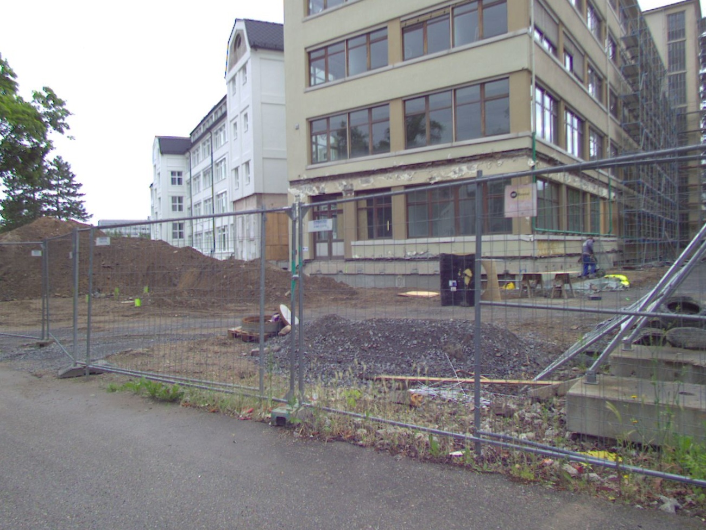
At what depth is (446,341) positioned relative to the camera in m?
7.43

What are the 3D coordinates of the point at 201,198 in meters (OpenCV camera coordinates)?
(-20.91, -8.87, 72.66)

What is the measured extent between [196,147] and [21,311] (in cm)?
6190

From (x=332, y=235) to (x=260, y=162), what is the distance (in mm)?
14866

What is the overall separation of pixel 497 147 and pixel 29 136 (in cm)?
1932

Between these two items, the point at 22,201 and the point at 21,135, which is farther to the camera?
the point at 22,201

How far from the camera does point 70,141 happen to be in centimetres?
2264

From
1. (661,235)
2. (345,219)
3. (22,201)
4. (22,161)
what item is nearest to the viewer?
(661,235)

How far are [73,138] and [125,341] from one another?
1629 cm

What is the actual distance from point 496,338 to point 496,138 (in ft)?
59.5

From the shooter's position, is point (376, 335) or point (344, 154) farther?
point (344, 154)

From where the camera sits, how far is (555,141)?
28.5 meters

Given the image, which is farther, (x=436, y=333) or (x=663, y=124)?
(x=663, y=124)

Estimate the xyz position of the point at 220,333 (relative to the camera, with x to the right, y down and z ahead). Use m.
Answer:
(-2.73, 1.37, 10.94)

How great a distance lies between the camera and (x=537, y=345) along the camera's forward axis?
324 inches

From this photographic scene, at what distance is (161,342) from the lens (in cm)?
986

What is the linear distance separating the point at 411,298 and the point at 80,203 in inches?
2826

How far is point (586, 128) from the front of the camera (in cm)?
3364

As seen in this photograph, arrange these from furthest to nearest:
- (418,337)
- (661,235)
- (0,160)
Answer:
(0,160) → (418,337) → (661,235)

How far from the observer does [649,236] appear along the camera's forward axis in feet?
11.3

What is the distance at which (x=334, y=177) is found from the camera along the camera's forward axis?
95.3 ft

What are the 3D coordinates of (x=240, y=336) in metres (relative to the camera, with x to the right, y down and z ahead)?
(-1.99, 1.23, 9.44)

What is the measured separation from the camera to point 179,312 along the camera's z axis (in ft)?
48.9
